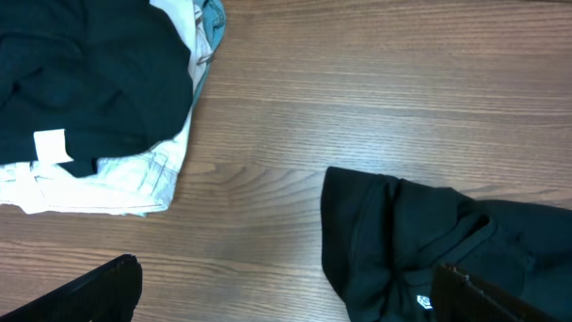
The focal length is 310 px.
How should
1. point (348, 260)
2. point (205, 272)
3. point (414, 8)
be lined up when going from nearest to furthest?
point (348, 260)
point (205, 272)
point (414, 8)

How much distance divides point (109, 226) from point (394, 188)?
1.207 ft

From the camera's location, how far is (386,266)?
0.338 metres

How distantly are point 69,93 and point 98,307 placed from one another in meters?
0.292

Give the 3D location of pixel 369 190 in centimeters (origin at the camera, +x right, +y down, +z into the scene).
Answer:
(10.1, 3.6, 37.0)

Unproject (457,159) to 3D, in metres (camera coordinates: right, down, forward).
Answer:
(0.226, -0.002, 0.399)

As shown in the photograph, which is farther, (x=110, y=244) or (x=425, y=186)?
(x=110, y=244)

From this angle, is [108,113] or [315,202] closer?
[108,113]

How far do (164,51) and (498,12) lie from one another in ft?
1.437

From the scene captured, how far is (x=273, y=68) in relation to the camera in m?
0.415

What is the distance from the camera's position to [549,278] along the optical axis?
0.352 m

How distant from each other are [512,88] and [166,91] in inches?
17.19

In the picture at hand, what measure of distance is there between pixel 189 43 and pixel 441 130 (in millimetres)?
334

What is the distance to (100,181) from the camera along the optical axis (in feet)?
1.037

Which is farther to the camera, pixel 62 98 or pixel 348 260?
pixel 348 260

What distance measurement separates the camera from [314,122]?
16.01 inches

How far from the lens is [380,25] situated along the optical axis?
0.417 meters

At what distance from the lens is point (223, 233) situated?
396 millimetres

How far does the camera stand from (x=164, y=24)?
0.319m

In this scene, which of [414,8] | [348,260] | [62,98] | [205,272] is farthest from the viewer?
[414,8]

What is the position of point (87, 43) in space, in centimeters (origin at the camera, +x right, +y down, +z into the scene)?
(-20.1, -11.8, 30.9)

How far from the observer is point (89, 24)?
1.021ft

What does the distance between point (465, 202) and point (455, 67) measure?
18.2 cm
